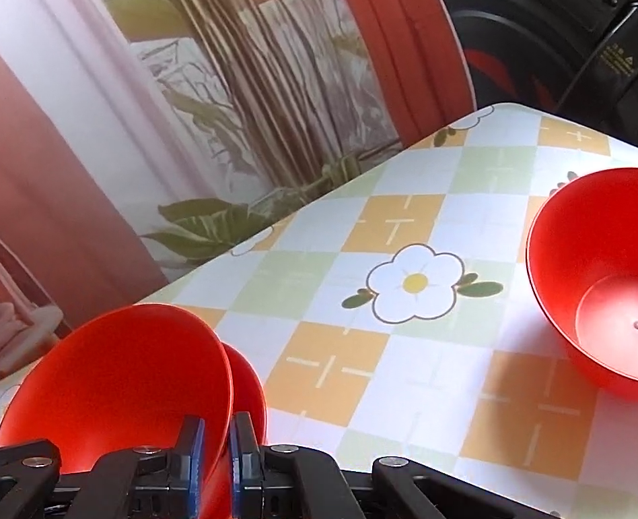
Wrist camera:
**depth of the flowered tablecloth near (406, 377)
Use cm.**
24.2

